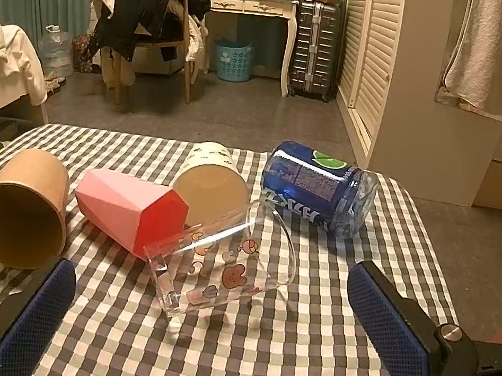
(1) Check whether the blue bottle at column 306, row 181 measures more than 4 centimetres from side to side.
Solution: yes
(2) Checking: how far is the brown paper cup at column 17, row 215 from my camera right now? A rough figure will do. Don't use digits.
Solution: twenty-eight centimetres
